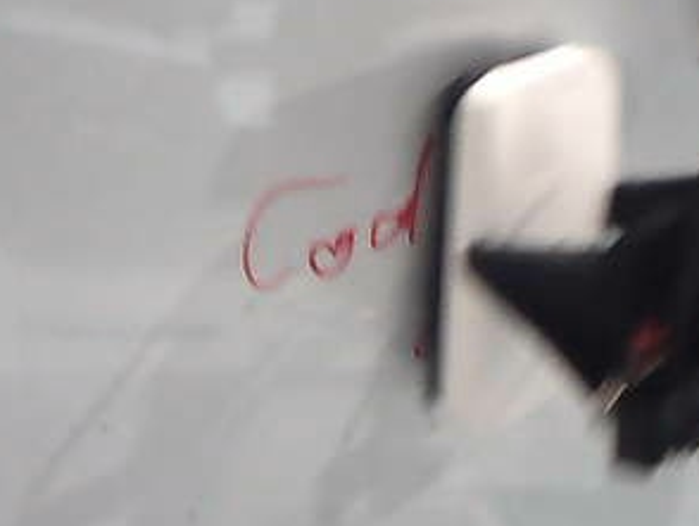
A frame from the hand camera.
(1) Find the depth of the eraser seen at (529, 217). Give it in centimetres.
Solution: Depth: 35.0 centimetres.
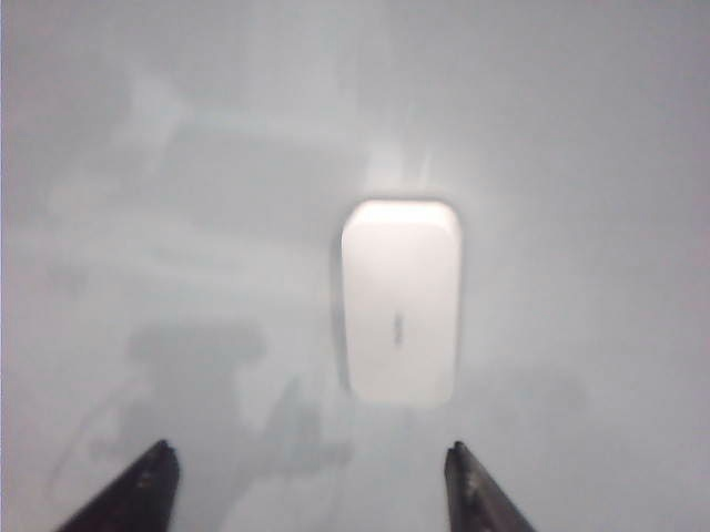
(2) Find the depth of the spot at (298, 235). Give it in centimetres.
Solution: Depth: 27.4 centimetres.
